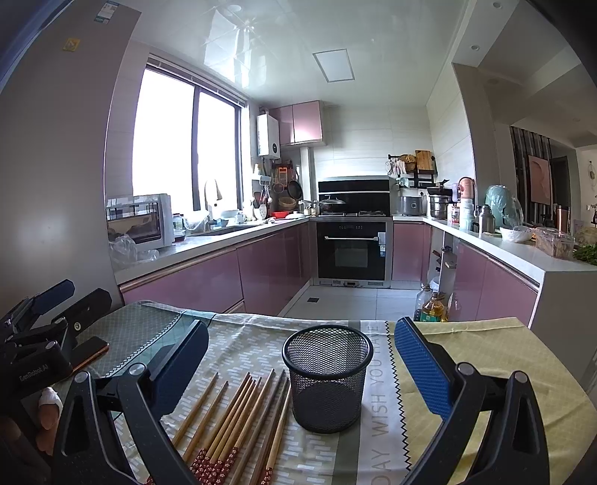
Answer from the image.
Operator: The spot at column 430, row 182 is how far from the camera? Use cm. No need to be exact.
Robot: Around 238 centimeters
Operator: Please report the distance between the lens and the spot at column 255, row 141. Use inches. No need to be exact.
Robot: Around 94 inches
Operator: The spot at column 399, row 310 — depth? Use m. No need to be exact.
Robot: Around 1.90 meters
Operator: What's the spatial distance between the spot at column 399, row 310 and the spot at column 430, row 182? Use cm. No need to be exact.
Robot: Around 163 centimeters
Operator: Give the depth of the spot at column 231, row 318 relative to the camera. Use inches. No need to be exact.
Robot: Around 17 inches
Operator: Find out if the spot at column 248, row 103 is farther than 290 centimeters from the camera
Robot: Nope
